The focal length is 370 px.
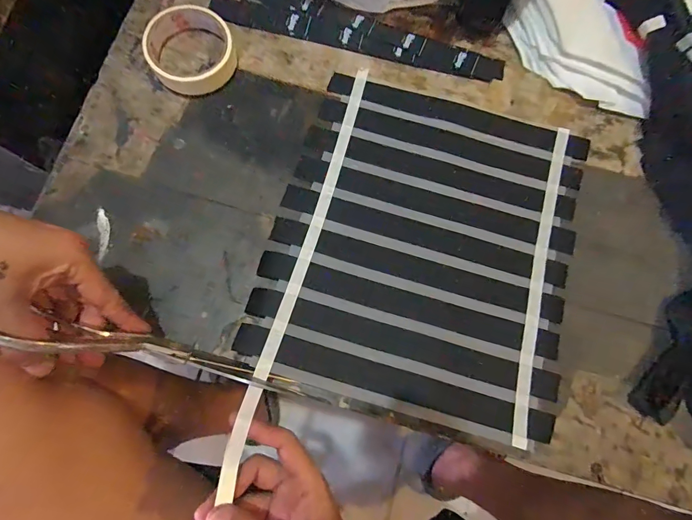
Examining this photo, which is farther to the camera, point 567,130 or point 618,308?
point 567,130

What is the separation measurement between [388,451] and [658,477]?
17.33 inches

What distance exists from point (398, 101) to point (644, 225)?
290 mm

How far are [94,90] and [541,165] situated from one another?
482mm

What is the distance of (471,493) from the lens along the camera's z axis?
0.558 m

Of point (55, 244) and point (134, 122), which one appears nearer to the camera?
point (55, 244)

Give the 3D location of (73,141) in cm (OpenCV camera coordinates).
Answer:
(-27.8, -12.0, 38.0)

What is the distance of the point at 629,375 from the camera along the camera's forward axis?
0.348 meters

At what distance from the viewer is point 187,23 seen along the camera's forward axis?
0.411m

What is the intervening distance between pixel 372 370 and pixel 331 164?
0.719 feet

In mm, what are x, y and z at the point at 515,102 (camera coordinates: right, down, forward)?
(189, -176, 416)

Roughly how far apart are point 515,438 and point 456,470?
325mm

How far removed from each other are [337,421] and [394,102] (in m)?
0.555

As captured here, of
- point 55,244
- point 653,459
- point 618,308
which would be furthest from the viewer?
point 618,308

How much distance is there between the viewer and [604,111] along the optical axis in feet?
1.353

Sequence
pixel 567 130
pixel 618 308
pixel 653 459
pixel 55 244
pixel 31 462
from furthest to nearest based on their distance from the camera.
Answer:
1. pixel 567 130
2. pixel 618 308
3. pixel 653 459
4. pixel 31 462
5. pixel 55 244

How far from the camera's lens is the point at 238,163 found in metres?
0.390

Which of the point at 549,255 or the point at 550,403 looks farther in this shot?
the point at 549,255

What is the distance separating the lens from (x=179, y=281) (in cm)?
35.6

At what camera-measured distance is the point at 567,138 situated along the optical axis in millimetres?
406

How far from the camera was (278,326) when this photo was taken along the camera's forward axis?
13.14 inches

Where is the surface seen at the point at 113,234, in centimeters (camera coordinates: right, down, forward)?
(-22.7, -2.5, 36.3)

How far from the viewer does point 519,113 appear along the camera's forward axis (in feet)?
1.357
